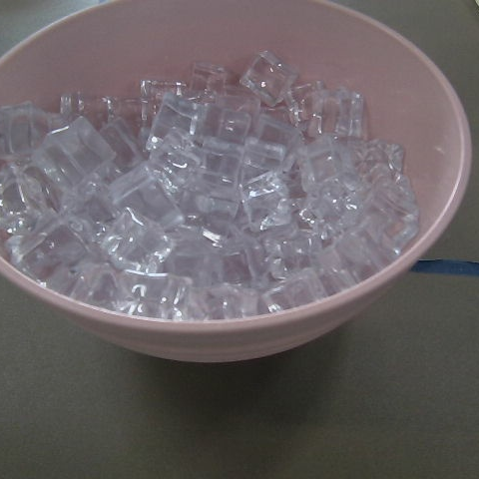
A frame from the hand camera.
The range from the camera to the ice near (268,77) is 0.26 m.
